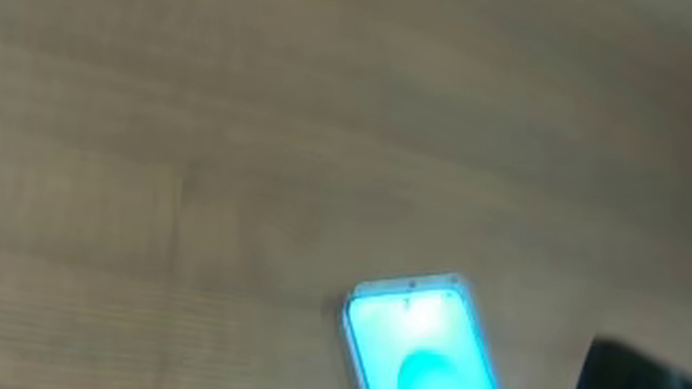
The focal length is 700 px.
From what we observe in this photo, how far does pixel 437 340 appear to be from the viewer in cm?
32.4

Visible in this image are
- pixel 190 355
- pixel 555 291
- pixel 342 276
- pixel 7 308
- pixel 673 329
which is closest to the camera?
pixel 7 308

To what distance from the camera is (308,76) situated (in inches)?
14.32

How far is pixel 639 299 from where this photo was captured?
441 mm

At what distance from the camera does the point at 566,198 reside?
1.463 feet

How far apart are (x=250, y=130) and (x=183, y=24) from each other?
0.063 m

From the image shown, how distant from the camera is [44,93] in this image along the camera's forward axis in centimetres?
27.0

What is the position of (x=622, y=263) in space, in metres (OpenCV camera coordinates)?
(0.162, 0.039, 0.447)

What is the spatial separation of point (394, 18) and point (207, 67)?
0.149 meters

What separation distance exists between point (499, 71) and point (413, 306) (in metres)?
0.207

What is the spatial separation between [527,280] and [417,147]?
9.0 centimetres

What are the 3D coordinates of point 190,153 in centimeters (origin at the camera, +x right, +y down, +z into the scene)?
(-6.9, -1.8, 29.9)

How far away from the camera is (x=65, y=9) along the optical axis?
0.960 ft

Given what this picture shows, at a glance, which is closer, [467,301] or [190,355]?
[190,355]

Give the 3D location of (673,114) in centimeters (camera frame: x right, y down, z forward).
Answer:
(25.4, -6.5, 58.0)

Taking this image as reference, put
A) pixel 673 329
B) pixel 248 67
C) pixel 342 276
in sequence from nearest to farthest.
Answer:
1. pixel 342 276
2. pixel 248 67
3. pixel 673 329

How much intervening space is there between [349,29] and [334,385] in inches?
8.01

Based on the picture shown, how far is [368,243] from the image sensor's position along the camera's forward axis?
337mm

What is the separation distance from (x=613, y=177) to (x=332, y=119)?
22.3 cm

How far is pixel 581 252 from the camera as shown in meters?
0.429

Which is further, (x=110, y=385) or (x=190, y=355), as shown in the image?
(x=190, y=355)

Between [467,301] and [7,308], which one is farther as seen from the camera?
[467,301]

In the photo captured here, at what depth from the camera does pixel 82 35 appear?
0.958ft
